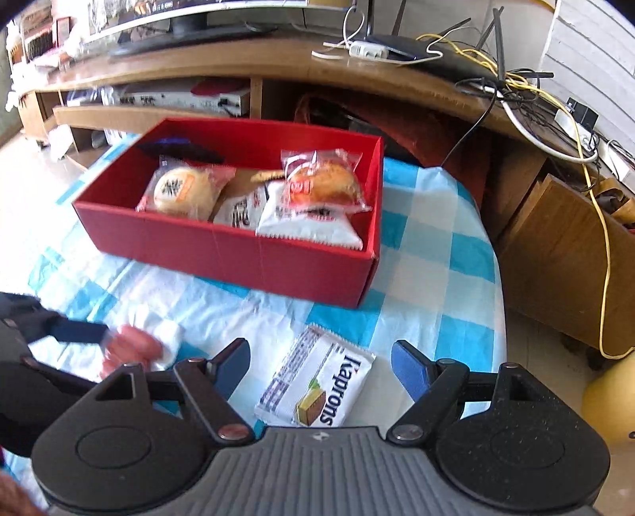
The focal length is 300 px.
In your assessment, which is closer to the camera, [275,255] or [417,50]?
[275,255]

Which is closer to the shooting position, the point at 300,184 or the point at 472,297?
the point at 300,184

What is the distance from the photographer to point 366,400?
19.9cm

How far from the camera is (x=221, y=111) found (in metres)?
0.381

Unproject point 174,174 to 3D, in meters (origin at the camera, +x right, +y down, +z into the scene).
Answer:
(-0.137, -0.095, 0.241)

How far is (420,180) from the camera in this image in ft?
1.130

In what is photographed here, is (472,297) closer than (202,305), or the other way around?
(202,305)

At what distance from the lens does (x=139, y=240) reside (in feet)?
0.726

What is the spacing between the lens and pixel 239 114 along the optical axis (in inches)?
15.00

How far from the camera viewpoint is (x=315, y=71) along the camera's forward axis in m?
0.284

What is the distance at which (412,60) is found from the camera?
1.100ft

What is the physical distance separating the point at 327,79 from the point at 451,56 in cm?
25.4

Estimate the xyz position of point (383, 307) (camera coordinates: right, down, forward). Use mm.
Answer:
(53, 26, 247)

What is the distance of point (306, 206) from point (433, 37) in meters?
0.481

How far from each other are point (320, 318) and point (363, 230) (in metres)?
0.078

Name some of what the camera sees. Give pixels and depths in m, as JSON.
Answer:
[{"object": "cloth-covered table", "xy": [437, 278], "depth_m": 0.268}, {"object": "sausage pack", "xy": [135, 345], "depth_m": 0.177}, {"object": "box", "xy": [222, 254], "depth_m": 0.215}, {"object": "wooden TV stand", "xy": [278, 56], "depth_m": 0.316}]

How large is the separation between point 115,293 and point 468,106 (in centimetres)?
42.2

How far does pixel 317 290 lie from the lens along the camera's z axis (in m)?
0.229
